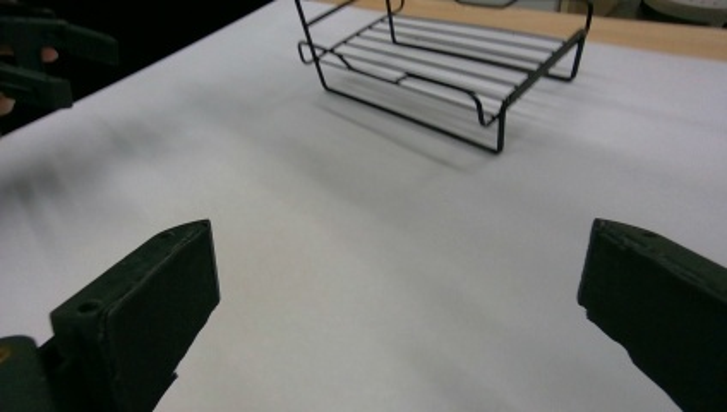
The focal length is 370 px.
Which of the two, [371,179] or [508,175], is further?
[371,179]

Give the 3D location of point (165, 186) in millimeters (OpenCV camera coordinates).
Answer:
(-172, -17, 323)

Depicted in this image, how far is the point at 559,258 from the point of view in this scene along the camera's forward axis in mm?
198

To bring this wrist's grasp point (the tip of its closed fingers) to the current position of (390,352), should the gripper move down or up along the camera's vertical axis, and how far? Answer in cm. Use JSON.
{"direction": "down", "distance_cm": 6.6}

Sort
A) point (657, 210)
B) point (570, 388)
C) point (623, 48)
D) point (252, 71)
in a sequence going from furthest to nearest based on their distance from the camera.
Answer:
point (252, 71) → point (623, 48) → point (657, 210) → point (570, 388)

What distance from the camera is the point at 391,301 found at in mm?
202

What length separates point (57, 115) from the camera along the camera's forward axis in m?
0.488

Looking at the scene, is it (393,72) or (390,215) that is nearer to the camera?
(390,215)

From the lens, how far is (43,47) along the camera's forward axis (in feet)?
1.021

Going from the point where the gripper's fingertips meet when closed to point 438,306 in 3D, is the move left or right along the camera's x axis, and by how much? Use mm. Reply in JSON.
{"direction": "right", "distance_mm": 30}

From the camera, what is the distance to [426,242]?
22.3cm

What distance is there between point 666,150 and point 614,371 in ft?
0.506

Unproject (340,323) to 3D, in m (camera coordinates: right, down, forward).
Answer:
(-0.012, 0.063, 0.199)

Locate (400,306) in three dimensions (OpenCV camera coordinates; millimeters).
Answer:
(20, 54, 199)

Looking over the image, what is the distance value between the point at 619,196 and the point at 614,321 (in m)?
0.168

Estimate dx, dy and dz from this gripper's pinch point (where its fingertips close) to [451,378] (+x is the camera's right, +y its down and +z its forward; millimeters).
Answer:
(32, 72, 56)

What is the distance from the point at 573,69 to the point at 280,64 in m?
0.314

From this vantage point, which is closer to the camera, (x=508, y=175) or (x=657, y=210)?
(x=657, y=210)

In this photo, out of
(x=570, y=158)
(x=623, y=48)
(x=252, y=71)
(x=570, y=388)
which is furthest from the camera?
(x=252, y=71)

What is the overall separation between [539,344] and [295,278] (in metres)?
0.135

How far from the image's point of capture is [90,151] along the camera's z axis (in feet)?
1.308

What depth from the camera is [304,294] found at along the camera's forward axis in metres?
0.217

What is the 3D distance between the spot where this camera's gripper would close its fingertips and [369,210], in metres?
0.139

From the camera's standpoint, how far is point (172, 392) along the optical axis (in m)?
0.192

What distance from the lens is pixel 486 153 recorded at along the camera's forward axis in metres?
0.265

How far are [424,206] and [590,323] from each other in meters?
0.111
